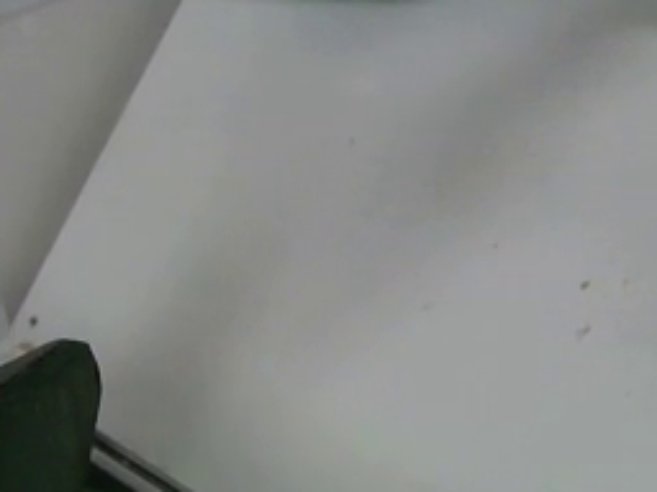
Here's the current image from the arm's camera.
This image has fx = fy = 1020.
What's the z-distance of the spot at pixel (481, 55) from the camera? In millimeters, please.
666
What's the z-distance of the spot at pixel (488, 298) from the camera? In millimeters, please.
584
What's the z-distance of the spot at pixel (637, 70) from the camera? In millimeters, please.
579
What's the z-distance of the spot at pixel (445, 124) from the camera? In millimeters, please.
662
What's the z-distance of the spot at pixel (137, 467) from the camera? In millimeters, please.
723
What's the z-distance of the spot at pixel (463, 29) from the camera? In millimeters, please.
687
